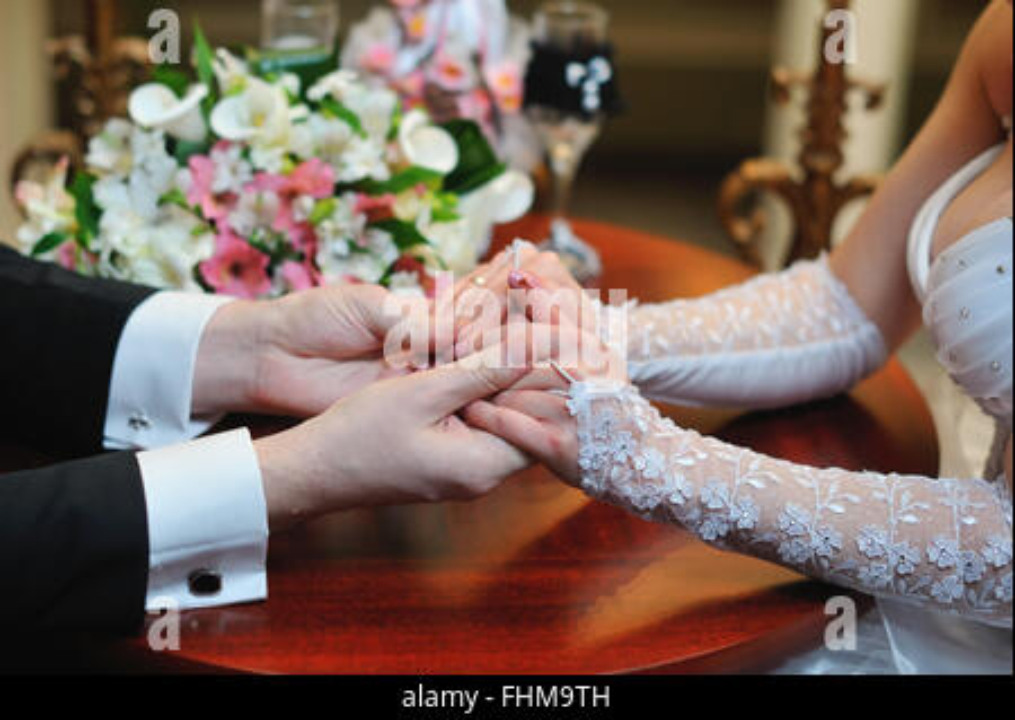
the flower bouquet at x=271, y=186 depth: 1.3 m
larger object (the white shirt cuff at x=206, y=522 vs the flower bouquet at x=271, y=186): the flower bouquet
